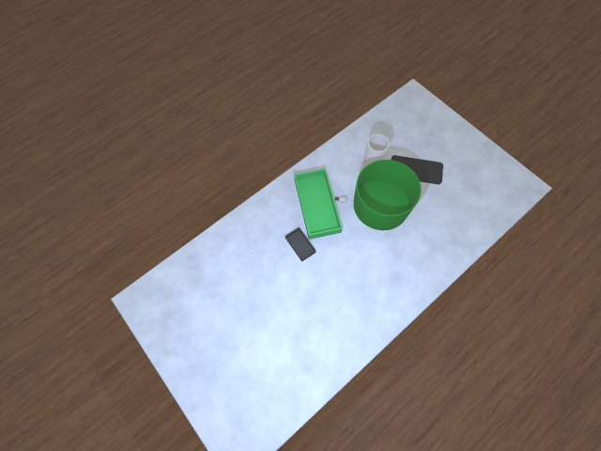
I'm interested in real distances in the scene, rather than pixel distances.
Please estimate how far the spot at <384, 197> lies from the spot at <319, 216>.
approximately 19 centimeters
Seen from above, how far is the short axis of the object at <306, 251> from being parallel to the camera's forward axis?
approximately 56 degrees
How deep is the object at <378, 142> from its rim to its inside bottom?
approximately 9 centimeters
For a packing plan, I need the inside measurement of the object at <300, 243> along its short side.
approximately 4 centimeters
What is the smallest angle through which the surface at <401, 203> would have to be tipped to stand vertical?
approximately 90 degrees
